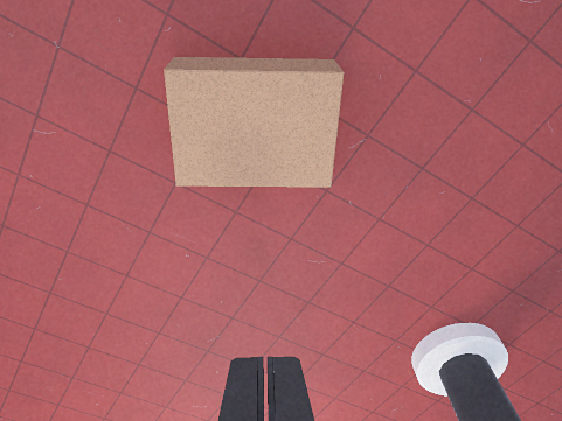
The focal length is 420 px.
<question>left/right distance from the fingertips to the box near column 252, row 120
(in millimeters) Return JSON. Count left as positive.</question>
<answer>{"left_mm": 6}</answer>
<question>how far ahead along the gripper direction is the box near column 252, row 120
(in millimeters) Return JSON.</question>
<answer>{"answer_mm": 181}</answer>
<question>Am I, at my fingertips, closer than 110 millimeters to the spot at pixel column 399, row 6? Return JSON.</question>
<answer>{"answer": false}</answer>
